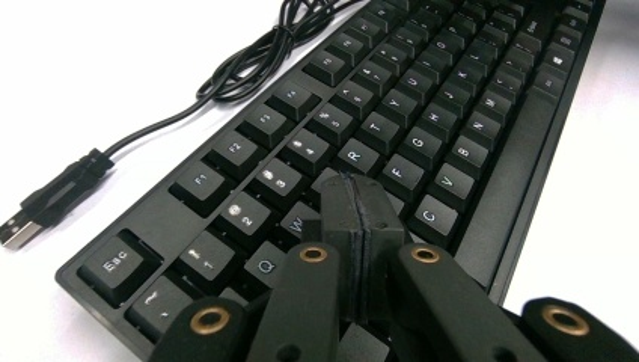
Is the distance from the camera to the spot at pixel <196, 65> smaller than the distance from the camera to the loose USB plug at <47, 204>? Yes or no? No
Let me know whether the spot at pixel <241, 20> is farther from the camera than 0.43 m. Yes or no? No
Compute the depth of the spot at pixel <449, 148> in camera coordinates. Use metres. In this image, the depth of the spot at pixel <449, 148> is roughly 0.148 m.
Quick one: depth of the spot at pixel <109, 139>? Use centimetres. The spot at pixel <109, 139> sits 15.4 cm from the camera.
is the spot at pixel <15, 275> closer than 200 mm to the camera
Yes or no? Yes
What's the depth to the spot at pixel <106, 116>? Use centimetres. Measured from the camera, the spot at pixel <106, 116> is 16.0 cm away.
